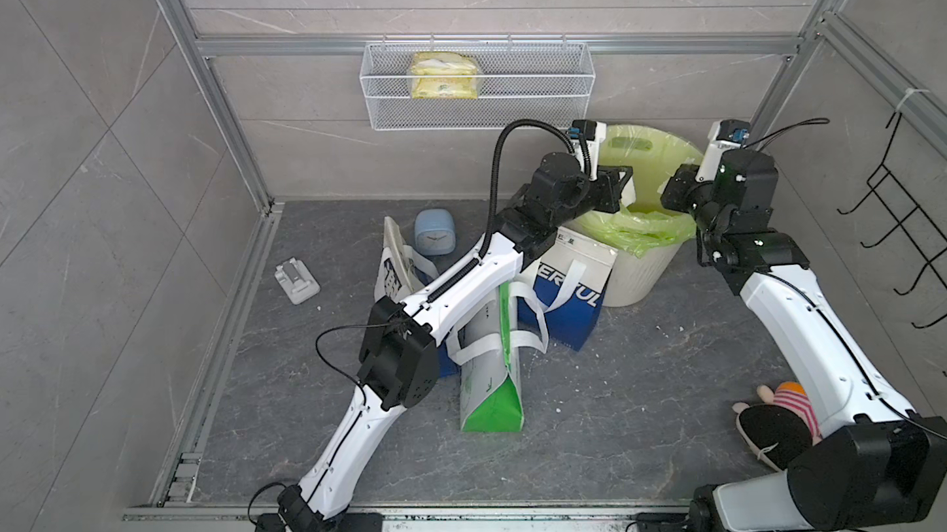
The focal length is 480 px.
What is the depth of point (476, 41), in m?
0.909
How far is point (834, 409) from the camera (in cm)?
44.0
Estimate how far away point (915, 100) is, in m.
0.703
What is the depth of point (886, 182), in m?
0.769
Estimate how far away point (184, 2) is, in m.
0.882
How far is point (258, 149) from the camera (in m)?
1.151
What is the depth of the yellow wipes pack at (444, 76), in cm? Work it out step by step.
True span ≈ 12.1 cm
Endpoints: (411, 76), (476, 76)
Span in pixels = 476 - 411 = 65 px
Depth = focal length · true span / span in pixels = 480 · 12.1 / 65 = 89.4 cm
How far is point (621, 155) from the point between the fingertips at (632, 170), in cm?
17.5
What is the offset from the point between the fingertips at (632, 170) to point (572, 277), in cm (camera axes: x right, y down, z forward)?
-9.6, 18.3, 2.3
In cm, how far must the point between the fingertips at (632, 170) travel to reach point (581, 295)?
23.4
